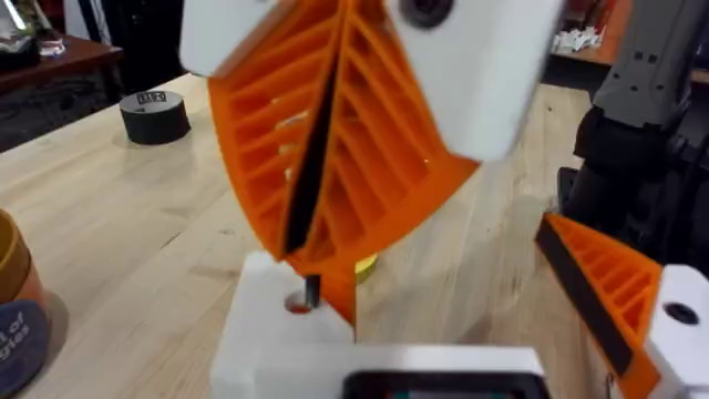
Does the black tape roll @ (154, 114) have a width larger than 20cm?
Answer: nope
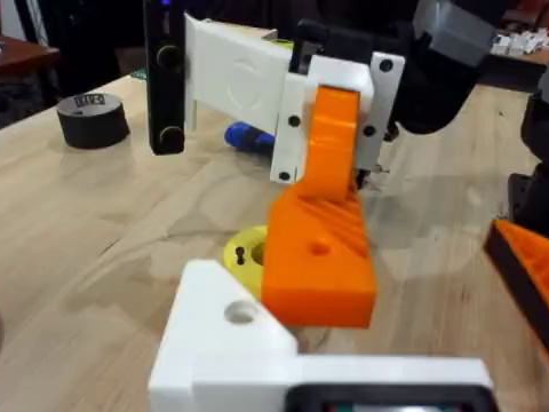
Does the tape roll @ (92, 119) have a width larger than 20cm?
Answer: nope
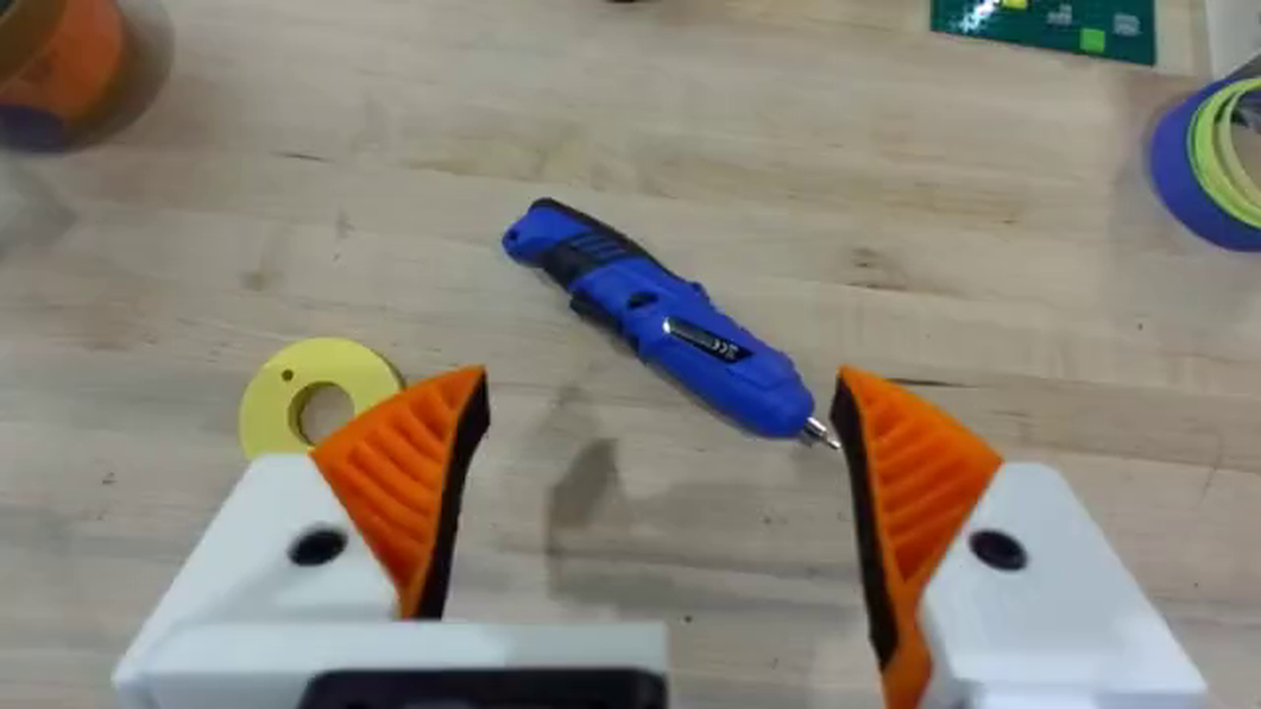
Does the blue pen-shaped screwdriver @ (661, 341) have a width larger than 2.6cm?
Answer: yep
